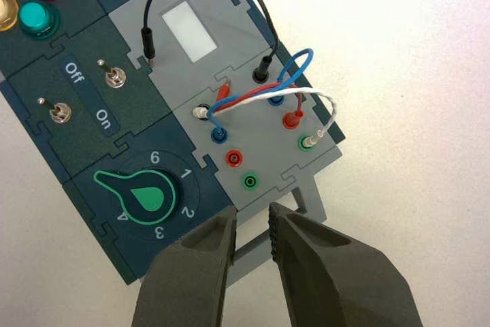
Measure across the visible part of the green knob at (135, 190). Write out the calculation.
Real size ≈ 3.7 cm
Endpoints: (135, 173), (137, 222)
Size in pixels = √((137 - 135)² + (222 - 173)²) = 49 px
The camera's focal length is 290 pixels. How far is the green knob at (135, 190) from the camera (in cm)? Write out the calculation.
Depth = focal length · real size / size in pixels = 290 · 3.7 / 49 = 21.9 cm
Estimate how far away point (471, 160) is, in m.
0.329
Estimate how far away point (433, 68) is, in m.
0.332
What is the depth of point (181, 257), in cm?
8.1
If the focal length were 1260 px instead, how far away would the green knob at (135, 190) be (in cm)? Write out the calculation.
Depth = focal length · real size / size in pixels = 1260 · 3.7 / 49 = 95.1 cm
